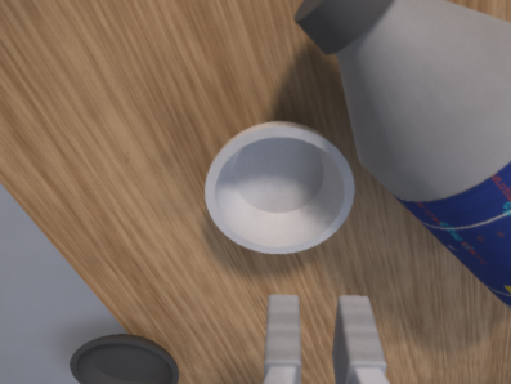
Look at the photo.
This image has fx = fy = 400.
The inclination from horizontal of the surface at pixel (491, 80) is 38 deg.
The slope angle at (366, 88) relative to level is 50 deg.
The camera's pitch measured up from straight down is 32 deg.
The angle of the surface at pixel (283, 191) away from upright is 90 deg.
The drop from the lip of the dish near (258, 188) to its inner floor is 1.7 centimetres.
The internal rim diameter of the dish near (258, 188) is 5.3 centimetres.
